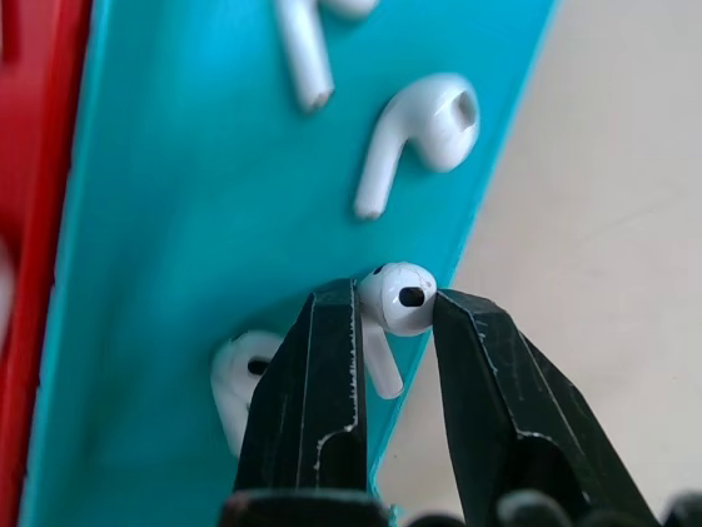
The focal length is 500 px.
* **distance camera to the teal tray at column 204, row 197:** 9.0 centimetres.
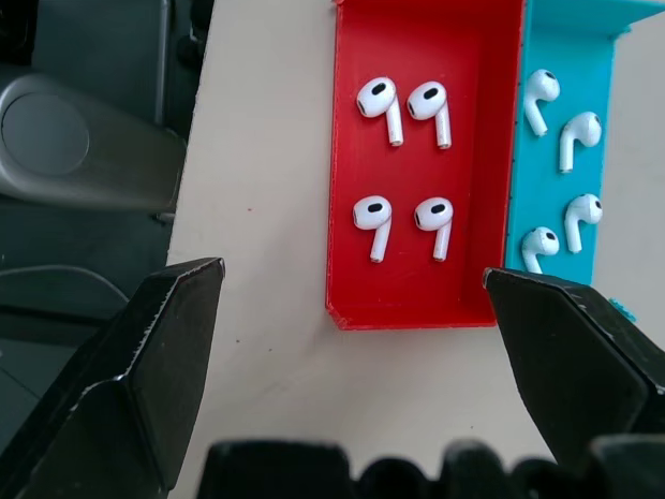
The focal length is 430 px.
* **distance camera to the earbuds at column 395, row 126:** 19.4 centimetres.
